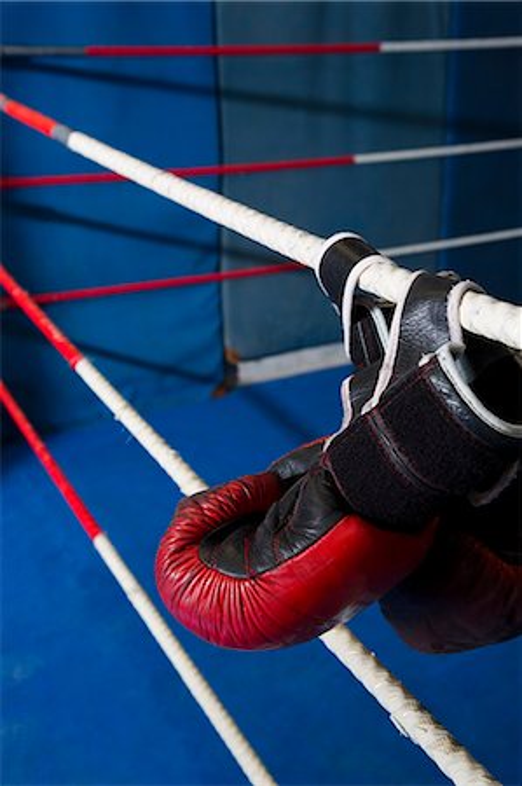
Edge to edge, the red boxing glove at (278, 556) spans 13 cm.
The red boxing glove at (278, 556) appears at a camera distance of 92 cm.
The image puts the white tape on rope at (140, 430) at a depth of 127 cm.
